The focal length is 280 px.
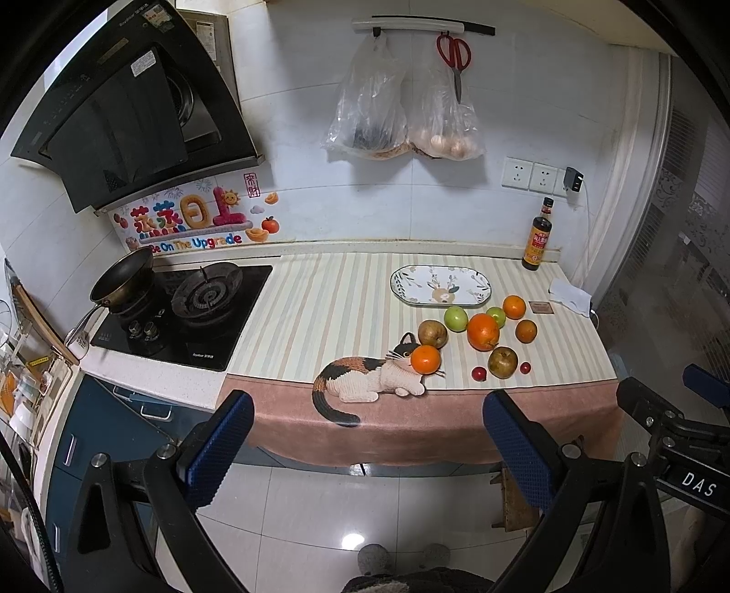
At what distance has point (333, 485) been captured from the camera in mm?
1046

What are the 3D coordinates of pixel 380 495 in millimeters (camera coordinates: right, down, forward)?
(55, 790, 1007)

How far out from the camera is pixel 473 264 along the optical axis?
819mm

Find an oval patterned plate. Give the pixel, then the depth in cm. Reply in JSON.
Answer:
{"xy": [440, 285], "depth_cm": 74.9}

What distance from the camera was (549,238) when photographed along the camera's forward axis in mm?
775

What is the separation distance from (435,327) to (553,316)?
1.228ft

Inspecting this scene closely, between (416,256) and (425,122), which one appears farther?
(416,256)

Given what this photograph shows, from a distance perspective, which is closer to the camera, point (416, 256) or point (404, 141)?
point (404, 141)

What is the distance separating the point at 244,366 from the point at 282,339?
11.4cm

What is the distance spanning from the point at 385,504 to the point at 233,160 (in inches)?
52.67

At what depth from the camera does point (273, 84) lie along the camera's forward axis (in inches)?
19.90

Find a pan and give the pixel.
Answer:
(122, 279)

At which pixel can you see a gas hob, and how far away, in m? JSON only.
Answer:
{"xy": [183, 315], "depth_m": 0.668}

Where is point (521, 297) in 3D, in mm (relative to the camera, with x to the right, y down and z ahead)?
(438, -36, 710)

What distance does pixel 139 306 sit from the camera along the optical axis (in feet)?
2.368

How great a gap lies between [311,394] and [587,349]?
0.702 meters

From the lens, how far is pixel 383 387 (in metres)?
0.552

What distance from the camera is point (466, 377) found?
0.556 metres

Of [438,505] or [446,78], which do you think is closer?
[446,78]

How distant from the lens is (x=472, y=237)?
2.687ft
